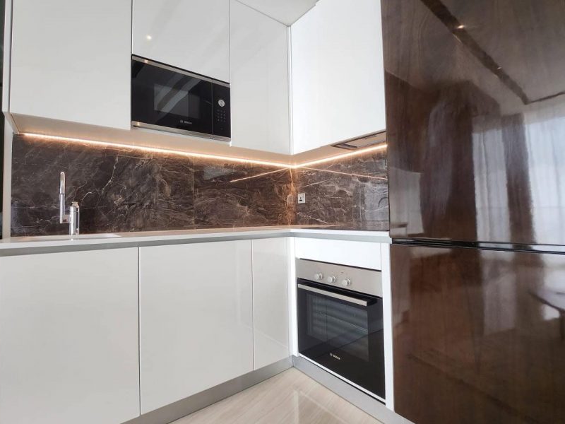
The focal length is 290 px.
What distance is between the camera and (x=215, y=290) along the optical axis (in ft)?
5.09

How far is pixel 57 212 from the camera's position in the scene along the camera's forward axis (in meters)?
1.57

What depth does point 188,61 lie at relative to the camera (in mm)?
1721

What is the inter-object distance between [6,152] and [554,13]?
7.84 feet

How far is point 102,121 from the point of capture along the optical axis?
143cm

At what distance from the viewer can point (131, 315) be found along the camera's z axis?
1.28m

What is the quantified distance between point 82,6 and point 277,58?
1240mm

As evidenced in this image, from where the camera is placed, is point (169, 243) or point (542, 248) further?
point (169, 243)

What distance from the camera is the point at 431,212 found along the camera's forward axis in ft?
4.15

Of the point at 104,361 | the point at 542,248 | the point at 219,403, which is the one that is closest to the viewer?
the point at 542,248

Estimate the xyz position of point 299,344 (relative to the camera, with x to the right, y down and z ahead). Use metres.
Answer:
(0.10, 0.85, 1.89)

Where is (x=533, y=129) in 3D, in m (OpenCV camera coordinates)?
(0.82, -0.27, 1.02)

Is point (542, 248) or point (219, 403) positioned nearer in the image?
point (542, 248)

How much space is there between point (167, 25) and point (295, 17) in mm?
987

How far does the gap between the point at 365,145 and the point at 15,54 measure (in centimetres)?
197

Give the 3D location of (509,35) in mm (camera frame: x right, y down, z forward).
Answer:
(780, -610, 1069)

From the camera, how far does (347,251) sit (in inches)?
63.0

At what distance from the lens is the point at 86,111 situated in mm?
1384

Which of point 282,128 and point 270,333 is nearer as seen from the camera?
point 270,333

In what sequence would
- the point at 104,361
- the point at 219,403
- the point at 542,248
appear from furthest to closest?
the point at 219,403
the point at 104,361
the point at 542,248

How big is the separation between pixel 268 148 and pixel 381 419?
1.72 m

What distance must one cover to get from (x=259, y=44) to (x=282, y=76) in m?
0.27

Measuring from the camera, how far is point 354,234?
155 cm
